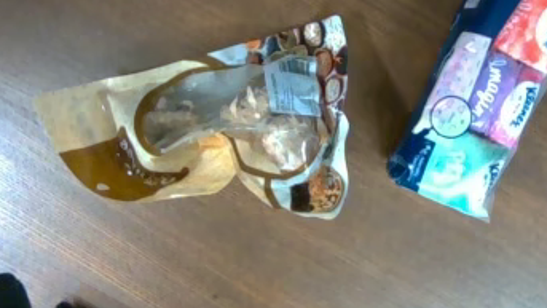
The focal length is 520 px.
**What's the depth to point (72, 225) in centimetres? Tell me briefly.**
Around 43.4 cm.

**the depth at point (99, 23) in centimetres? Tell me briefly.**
Approximately 39.9 cm.

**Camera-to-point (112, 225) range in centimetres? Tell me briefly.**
Around 43.0 cm.

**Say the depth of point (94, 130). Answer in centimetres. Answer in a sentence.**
The camera is 38.7 cm from point (94, 130).

